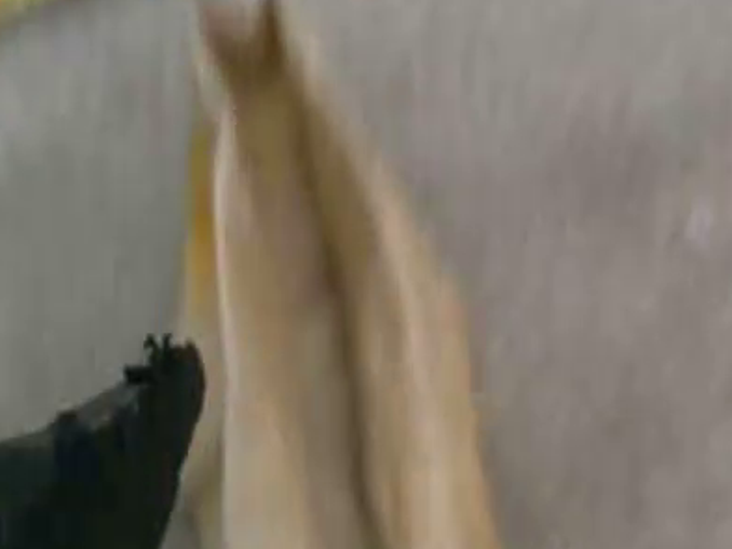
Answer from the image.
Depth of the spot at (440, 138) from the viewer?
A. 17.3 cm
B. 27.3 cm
B. 27.3 cm
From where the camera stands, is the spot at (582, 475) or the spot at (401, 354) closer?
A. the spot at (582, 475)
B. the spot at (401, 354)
B. the spot at (401, 354)
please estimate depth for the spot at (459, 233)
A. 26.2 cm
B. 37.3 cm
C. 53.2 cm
A. 26.2 cm
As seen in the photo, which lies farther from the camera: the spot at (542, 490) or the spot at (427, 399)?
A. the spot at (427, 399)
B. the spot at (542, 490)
B. the spot at (542, 490)
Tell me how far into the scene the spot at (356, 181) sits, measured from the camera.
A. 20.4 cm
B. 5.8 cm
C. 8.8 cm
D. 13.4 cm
A. 20.4 cm
